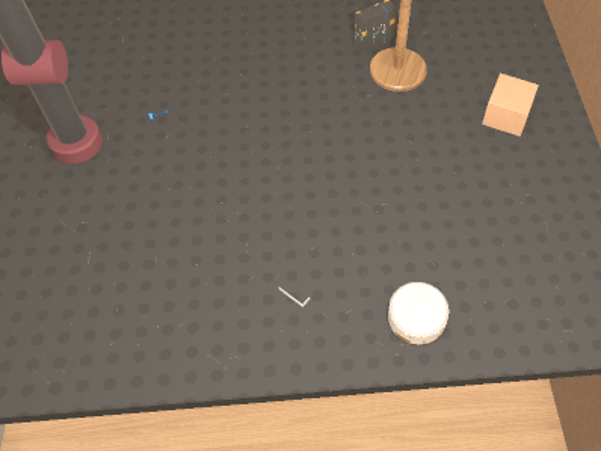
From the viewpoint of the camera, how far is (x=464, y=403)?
1.674 m

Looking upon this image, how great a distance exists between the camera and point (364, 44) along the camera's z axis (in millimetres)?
1237

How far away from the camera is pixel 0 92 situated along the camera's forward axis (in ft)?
4.041

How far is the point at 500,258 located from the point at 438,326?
0.172 m

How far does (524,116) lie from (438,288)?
1.129 ft

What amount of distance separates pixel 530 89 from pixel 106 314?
30.74 inches

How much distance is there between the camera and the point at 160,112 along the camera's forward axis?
1.184 metres

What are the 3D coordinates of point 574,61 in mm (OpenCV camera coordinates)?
(592, -354, 1369)

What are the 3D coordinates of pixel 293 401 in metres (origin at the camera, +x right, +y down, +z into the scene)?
(-0.014, 0.441, 1.699)

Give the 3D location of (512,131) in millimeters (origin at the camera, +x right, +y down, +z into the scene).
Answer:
(374, -164, 1133)

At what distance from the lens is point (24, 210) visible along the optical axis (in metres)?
1.096

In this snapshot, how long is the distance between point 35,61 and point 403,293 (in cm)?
62.2

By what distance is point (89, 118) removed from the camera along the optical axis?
45.24 inches

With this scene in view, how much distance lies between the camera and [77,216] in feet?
3.562

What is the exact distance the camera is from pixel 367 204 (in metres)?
1.075

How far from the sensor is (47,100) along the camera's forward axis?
3.370 ft

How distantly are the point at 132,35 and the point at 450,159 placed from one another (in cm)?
66.7
